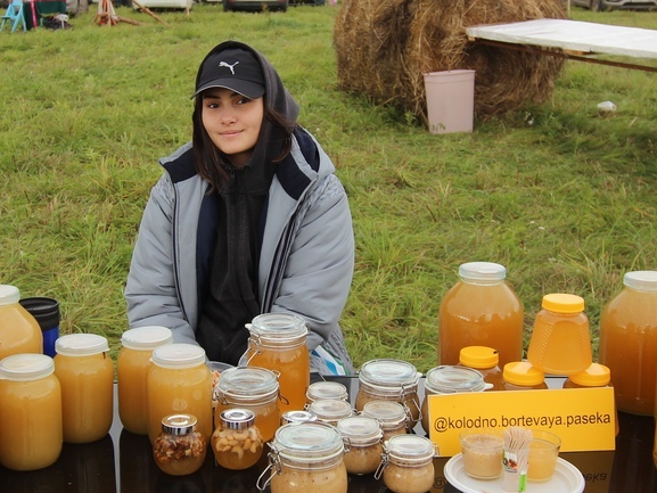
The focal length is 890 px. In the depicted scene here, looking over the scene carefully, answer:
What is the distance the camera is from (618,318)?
2.04 metres

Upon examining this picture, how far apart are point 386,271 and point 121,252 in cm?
168

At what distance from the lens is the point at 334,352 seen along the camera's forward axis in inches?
111

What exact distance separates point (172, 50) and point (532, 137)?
21.9 ft

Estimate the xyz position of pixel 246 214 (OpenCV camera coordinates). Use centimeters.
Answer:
(-26, -10, 280)

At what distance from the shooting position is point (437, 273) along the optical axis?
17.2 ft

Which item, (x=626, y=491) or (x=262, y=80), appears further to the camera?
(x=262, y=80)

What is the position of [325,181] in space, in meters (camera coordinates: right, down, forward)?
(-0.01, -0.20, 2.76)

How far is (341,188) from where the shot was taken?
9.09 ft

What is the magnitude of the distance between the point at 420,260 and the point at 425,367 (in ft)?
4.85

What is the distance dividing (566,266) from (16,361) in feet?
13.4

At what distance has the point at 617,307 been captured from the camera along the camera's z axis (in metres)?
2.06

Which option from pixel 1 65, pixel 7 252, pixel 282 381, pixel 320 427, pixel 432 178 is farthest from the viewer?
pixel 1 65

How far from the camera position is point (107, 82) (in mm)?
10691

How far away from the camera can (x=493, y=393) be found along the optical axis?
1800 millimetres

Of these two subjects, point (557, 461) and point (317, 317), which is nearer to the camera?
point (557, 461)

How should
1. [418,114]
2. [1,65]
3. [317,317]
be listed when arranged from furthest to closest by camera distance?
[1,65], [418,114], [317,317]

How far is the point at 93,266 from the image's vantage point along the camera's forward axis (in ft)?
17.5

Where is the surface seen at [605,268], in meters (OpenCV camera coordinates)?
(1.60, 0.12, 5.27)

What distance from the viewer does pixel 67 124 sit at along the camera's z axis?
8208 millimetres

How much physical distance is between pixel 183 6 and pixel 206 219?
743 inches

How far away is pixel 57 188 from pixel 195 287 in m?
4.29
